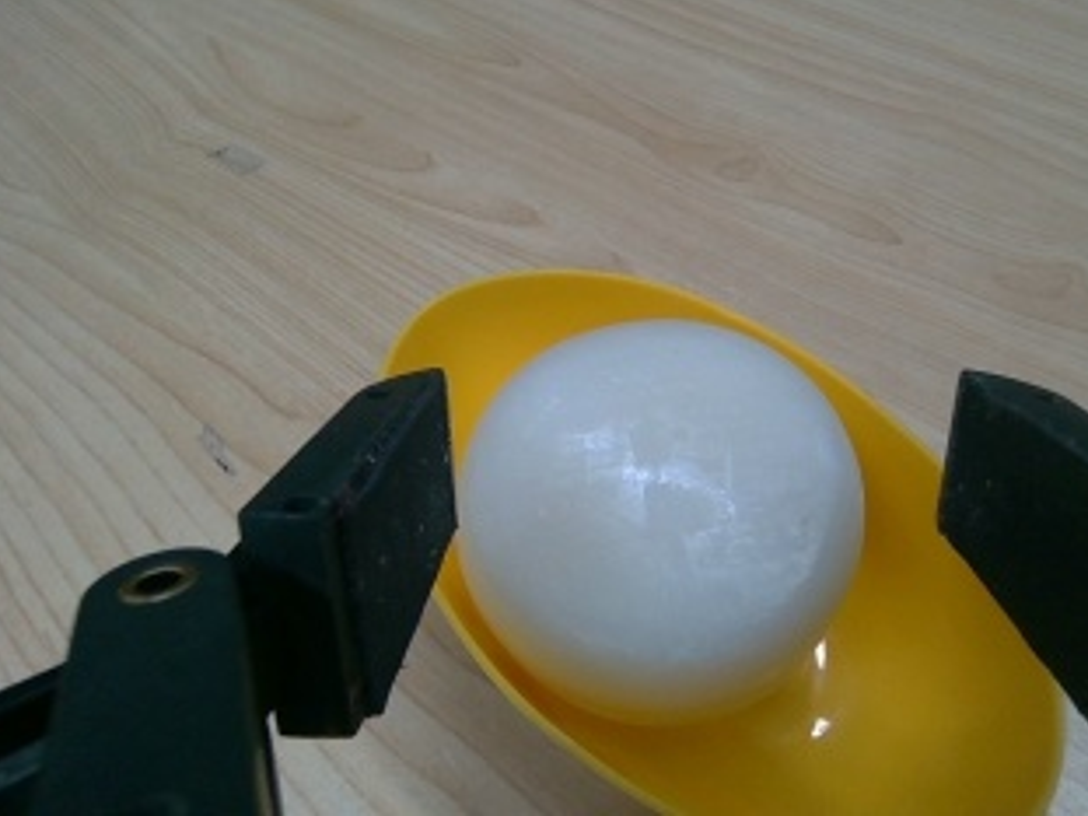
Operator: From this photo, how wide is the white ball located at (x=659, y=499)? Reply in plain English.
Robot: The width across the white ball located at (x=659, y=499) works out to 62 mm.
